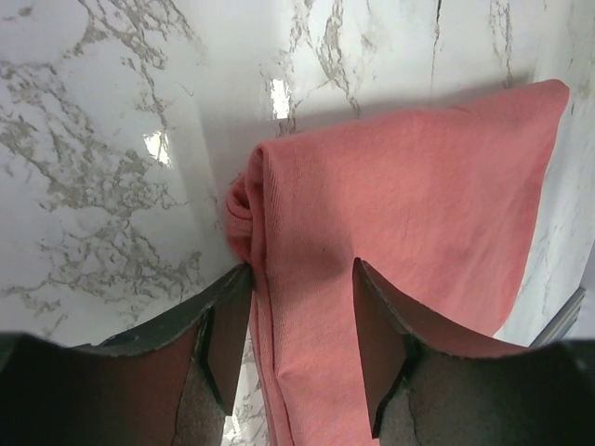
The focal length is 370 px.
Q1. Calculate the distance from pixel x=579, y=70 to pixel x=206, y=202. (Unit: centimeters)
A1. 36.7 centimeters

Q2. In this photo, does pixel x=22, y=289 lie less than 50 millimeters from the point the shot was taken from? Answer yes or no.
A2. No

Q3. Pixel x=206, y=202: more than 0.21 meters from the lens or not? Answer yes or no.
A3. No

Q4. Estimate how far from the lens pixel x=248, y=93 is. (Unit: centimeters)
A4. 12.9 centimeters

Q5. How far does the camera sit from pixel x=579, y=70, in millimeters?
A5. 324 millimeters

